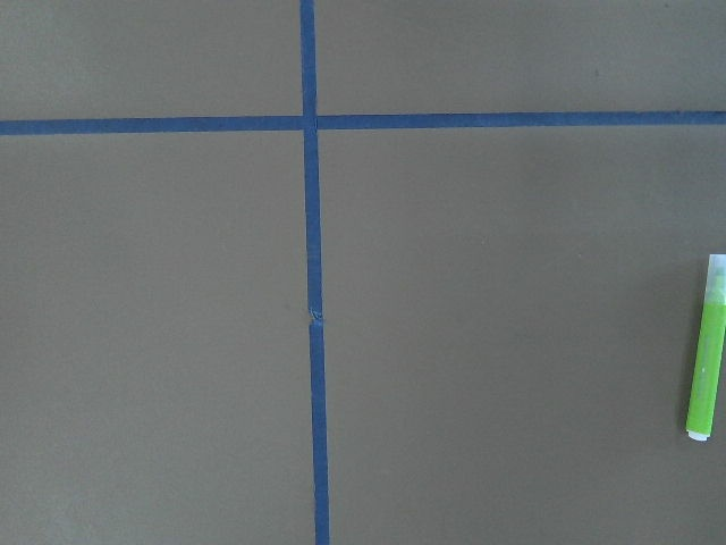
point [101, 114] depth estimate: 36 centimetres
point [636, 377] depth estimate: 38 centimetres
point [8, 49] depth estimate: 36 centimetres
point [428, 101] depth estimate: 37 centimetres
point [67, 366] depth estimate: 36 centimetres
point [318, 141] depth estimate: 37 centimetres
